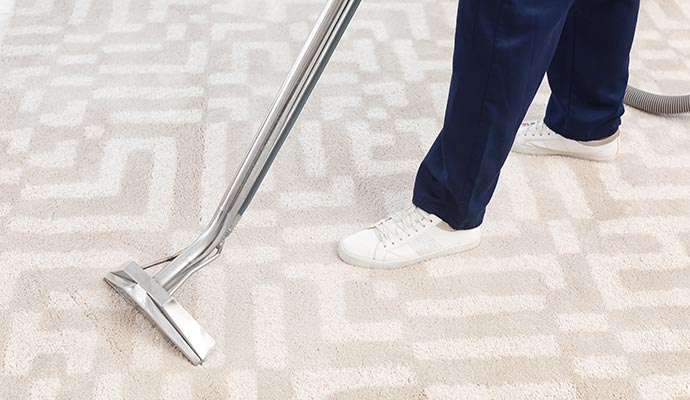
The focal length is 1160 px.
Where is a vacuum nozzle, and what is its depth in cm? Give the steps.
Position in the image: (162, 311)
Edge pixels: (118, 270), (207, 354)
Size in the image = √((207 - 118)² + (354 - 270)²) = 122 px
Physical size ≈ 21.7 cm
Depth = focal length × physical size / size in the image = 1160 × 21.7 / 122 = 206.3 cm
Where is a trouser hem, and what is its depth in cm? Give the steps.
Position in the image: (447, 214)
Edge pixels: (412, 199), (477, 226)
Size in the image = √((477 - 412)² + (226 - 199)²) = 70 px
Physical size ≈ 13.4 cm
Depth = focal length × physical size / size in the image = 1160 × 13.4 / 70 = 222.1 cm
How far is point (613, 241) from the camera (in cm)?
231.1
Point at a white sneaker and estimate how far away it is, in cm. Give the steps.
Position in the image: (405, 240)
Edge pixels: (338, 249), (480, 231)
Size in the image = √((480 - 338)² + (249 - 231)²) = 143 px
Physical size ≈ 27.6 cm
Depth = focal length × physical size / size in the image = 1160 × 27.6 / 143 = 223.9 cm
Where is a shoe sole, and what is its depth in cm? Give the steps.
Position in the image: (400, 263)
Edge pixels: (341, 259), (478, 245)
Size in the image = √((478 - 341)² + (259 - 245)²) = 138 px
Physical size ≈ 26.5 cm
Depth = focal length × physical size / size in the image = 1160 × 26.5 / 138 = 222.8 cm
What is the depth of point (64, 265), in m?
2.199
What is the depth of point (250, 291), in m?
2.174
